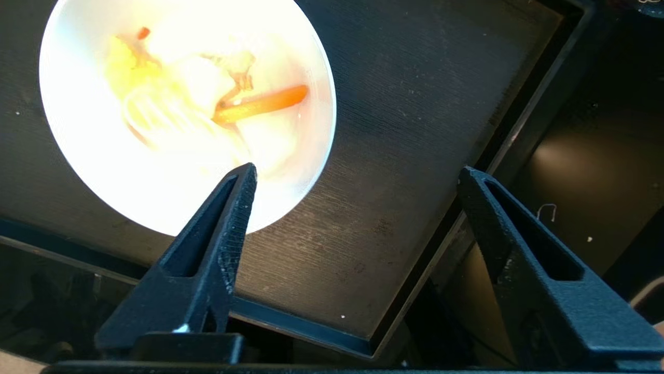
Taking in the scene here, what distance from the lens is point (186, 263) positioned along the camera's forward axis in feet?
0.27

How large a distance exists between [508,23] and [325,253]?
0.17 meters

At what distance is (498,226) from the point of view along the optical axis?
0.304 ft

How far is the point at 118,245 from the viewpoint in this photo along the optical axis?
20.9 centimetres

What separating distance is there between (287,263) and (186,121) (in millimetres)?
105

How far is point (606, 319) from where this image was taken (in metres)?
0.07

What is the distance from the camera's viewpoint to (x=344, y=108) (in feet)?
0.61

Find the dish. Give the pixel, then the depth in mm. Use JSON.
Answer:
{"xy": [181, 104], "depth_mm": 174}

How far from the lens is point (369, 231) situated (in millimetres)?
210

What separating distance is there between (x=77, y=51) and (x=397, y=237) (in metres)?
0.19

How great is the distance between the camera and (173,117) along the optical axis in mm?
175

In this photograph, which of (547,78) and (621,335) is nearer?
(621,335)

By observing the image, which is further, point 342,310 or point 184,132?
point 342,310

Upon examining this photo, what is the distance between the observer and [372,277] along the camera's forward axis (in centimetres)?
22.2

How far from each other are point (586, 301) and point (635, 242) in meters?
0.22

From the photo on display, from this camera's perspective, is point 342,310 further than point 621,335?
Yes

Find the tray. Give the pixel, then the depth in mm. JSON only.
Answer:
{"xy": [415, 130], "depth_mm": 189}

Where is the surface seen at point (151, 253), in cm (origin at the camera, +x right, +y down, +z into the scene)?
(-11.6, 4.1, 21.2)

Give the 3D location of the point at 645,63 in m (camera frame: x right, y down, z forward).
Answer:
(0.174, -0.070, 0.186)
